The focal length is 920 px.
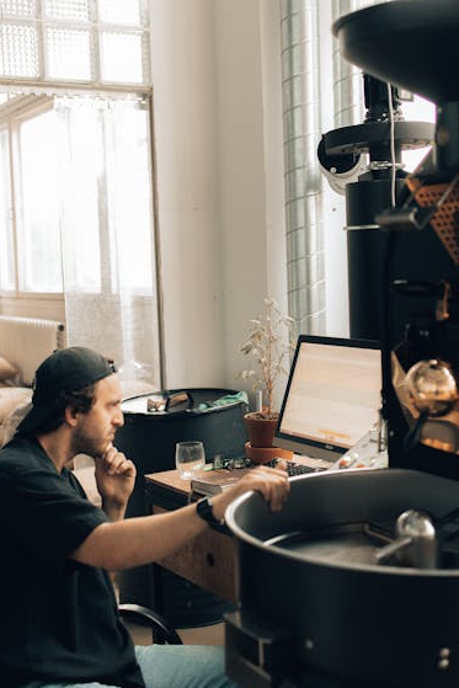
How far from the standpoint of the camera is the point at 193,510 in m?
1.73

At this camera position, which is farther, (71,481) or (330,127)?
(330,127)

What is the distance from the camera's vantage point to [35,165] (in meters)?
6.75

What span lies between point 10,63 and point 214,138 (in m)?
1.00

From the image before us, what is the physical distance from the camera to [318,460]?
2.67 metres

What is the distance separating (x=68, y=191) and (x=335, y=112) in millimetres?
1258

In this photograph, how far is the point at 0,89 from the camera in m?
3.83

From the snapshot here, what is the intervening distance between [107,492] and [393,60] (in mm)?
1434

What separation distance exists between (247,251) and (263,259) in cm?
13

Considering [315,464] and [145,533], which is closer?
[145,533]

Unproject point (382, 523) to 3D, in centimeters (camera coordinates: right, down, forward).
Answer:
(23, 27, 136)

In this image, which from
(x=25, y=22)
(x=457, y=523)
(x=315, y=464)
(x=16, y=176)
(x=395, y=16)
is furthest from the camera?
(x=16, y=176)

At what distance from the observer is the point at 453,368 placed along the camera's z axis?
1.23 metres

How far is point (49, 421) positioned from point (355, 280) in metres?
1.44

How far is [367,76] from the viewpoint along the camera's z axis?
2936 mm

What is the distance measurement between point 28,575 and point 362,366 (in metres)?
1.10

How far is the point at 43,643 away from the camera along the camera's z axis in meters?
1.74

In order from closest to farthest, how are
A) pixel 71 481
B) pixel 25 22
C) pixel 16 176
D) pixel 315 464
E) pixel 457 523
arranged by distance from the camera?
pixel 457 523
pixel 71 481
pixel 315 464
pixel 25 22
pixel 16 176

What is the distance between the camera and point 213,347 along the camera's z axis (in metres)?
4.38

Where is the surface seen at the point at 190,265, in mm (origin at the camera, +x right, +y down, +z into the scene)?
(-186, -371, 4313)

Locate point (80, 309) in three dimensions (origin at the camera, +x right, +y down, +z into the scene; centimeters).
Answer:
(-69, -16, 421)

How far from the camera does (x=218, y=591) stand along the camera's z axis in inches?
94.8

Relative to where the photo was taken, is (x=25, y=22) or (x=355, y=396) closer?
(x=355, y=396)
